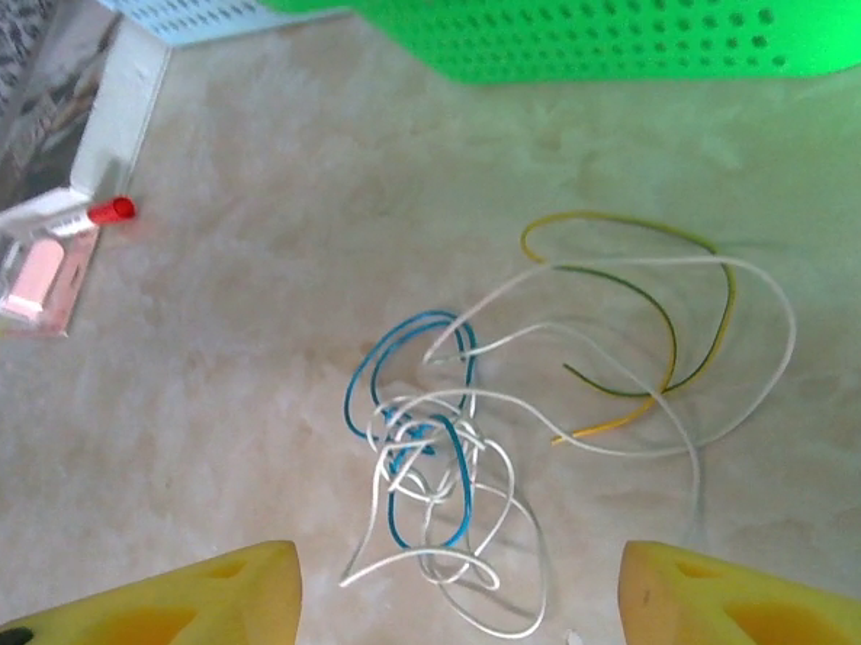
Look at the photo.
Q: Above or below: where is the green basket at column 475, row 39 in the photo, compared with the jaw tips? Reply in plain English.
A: The green basket at column 475, row 39 appears above the jaw tips in the photo.
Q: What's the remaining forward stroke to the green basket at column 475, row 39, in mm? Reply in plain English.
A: The gripper's remaining advance to be level with the green basket at column 475, row 39 is 170 millimetres.
